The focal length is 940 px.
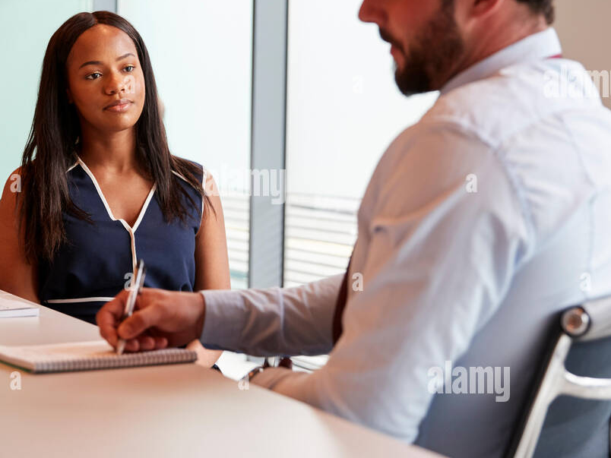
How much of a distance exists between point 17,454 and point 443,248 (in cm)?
50

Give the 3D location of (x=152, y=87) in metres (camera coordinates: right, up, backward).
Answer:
(-0.40, 0.37, -2.44)

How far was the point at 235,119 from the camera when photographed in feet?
18.4

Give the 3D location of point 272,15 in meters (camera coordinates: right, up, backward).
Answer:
(-0.18, 1.16, -5.13)

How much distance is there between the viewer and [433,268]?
1.04 m

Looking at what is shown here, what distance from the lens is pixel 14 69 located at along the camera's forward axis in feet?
23.9

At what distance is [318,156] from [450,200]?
386cm

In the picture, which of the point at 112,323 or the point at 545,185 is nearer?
the point at 545,185

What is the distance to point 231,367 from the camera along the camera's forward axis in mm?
5004

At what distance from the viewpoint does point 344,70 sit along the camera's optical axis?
4.62m

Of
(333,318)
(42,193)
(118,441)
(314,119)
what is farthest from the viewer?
(314,119)

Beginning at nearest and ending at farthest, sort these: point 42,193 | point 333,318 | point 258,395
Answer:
point 258,395 < point 333,318 < point 42,193

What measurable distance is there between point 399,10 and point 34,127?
1.34 m

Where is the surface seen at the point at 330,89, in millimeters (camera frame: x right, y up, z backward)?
(123, 703, -4753)

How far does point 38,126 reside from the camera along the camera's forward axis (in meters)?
2.34

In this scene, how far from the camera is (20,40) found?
7.31m

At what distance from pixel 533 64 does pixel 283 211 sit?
4011mm

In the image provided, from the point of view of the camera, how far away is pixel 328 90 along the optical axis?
476 centimetres

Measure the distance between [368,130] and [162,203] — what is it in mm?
2297

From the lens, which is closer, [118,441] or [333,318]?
[118,441]

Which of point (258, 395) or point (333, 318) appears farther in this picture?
point (333, 318)

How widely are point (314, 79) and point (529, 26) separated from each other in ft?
12.0

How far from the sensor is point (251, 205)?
5.27 metres
